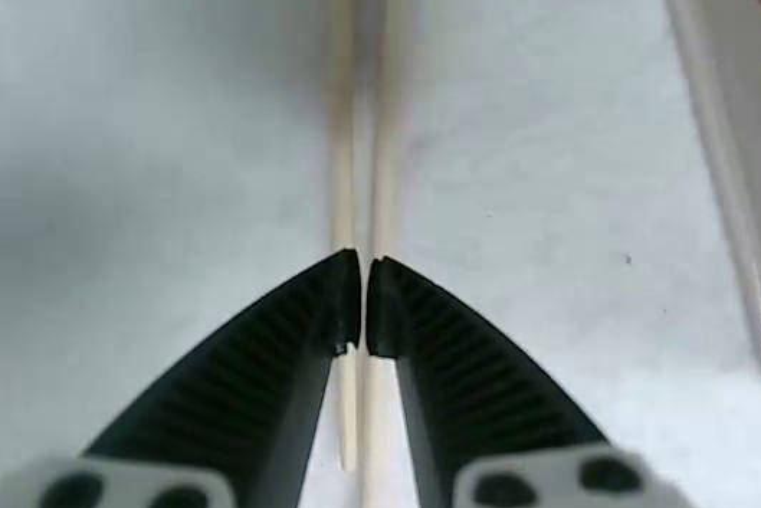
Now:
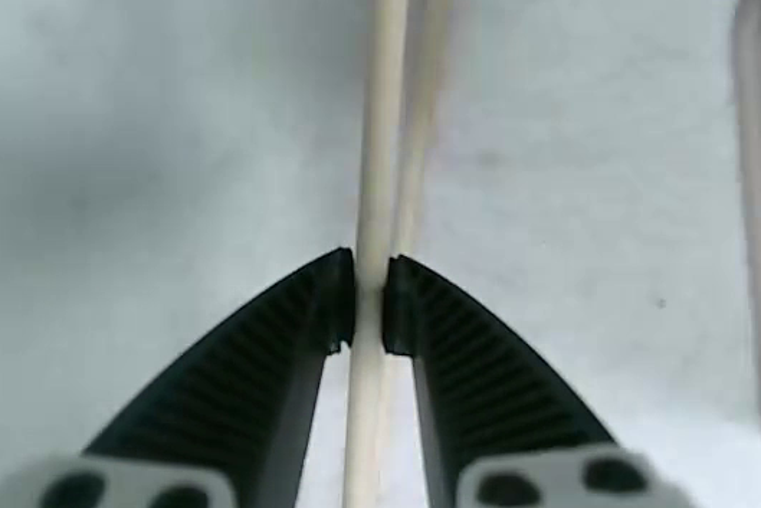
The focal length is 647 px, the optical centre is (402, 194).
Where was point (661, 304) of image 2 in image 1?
[628, 261]
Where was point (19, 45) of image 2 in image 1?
out of view
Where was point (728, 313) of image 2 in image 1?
[703, 259]
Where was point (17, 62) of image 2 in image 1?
out of view
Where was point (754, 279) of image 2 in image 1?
[725, 220]
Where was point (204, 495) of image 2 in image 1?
on the gripper
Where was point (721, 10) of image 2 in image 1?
out of view
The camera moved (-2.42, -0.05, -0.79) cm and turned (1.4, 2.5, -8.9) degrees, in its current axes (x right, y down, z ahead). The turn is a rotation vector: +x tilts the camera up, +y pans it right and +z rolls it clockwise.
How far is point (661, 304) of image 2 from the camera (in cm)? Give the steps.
Same point in image 1: (628, 261)
Lens distortion: small
With the camera's turn undone = (628, 261) rotated by (-1.4, -2.5, 8.9) degrees = (584, 308)
Shift in x = 584 - 661 = -77 px
Pixels from centre = 584 - 402 = 182 px
Depth = (focal length * move right - pixels from centre * move ahead) / shift = (647 * (-2.42) - 182 * (-0.79)) / (-77) = (-1565.74 - (-143.78)) / (-77) = -1421.96 / (-77) = 18.5 cm
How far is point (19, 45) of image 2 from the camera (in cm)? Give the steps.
Same point in image 1: out of view, so can't triangulate
Depth by eye: about 15.7 cm
